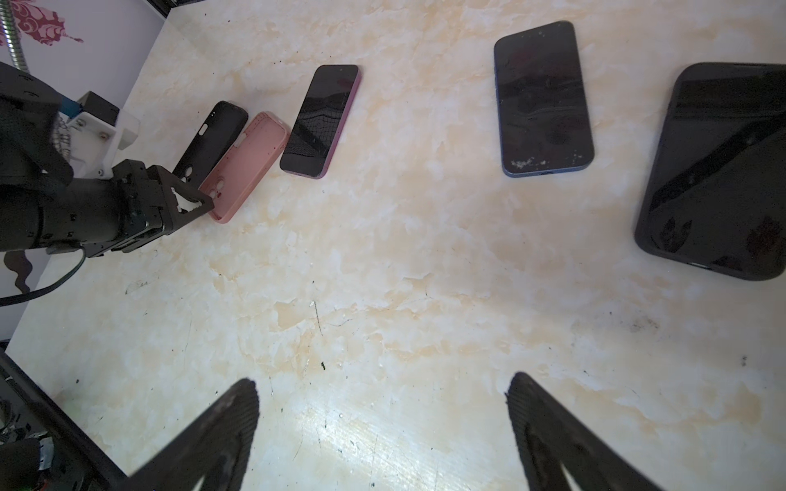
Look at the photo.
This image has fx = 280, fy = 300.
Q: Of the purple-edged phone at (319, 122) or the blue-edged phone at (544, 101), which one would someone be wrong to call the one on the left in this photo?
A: The blue-edged phone
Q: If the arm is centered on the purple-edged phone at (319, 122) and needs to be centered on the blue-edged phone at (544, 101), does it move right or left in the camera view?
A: Right
